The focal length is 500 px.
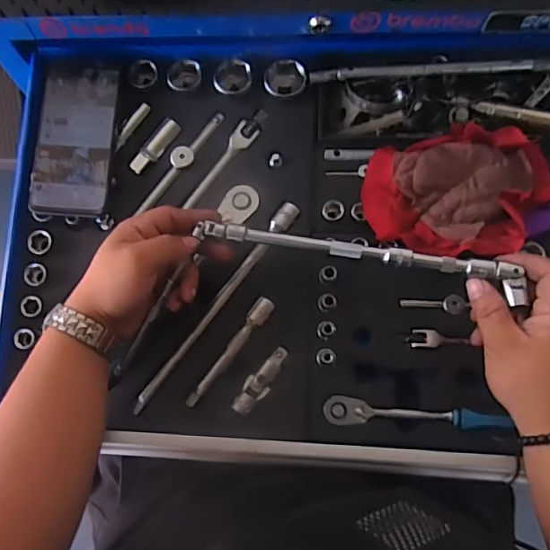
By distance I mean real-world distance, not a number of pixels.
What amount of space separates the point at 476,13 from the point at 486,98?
8.0 cm

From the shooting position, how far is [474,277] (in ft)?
1.380

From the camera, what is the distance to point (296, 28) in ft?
1.700

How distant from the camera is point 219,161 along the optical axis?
1.652ft

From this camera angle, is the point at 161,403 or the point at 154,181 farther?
the point at 154,181

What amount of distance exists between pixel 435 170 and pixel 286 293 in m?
0.176

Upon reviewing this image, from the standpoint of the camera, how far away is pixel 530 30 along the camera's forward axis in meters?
0.483

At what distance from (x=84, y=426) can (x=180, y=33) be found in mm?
397

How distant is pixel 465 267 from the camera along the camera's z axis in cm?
42.0

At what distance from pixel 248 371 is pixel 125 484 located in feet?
0.507

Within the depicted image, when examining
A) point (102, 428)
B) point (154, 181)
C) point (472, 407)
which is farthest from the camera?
point (154, 181)

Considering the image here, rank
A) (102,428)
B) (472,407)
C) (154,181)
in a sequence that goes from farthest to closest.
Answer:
(154,181), (472,407), (102,428)

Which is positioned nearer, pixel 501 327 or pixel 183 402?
pixel 501 327

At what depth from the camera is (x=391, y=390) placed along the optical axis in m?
0.456

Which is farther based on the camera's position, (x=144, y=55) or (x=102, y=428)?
(x=144, y=55)

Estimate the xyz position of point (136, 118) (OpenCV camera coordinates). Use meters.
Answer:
(-0.143, -0.160, 0.511)

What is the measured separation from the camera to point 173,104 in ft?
1.689

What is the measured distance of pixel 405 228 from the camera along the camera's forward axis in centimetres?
47.1

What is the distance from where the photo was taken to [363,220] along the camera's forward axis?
484mm

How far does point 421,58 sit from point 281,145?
0.157 m

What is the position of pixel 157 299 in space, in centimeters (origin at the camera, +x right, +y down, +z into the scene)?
(-10.5, 2.2, 43.7)

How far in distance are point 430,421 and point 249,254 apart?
220 mm

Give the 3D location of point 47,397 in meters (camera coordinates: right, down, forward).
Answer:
(-0.171, 0.092, 0.355)
